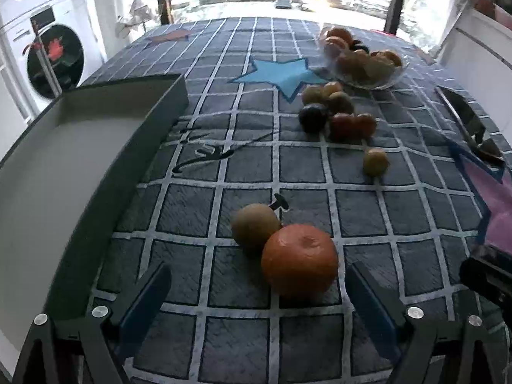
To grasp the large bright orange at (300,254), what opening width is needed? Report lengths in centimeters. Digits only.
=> 3.5
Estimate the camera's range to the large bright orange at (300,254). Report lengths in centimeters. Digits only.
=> 9.9
